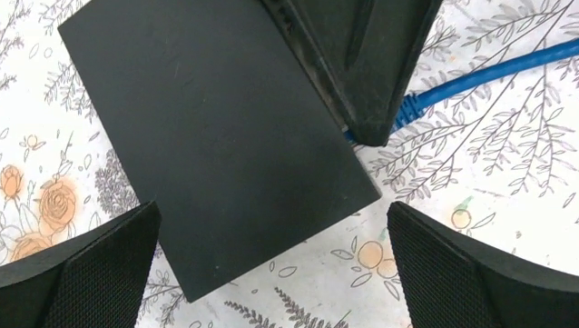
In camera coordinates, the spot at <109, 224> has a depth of 12 cm.
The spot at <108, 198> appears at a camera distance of 22 cm.
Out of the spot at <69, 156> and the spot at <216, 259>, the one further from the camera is the spot at <69, 156>.
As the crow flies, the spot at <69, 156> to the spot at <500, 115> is 23 cm.
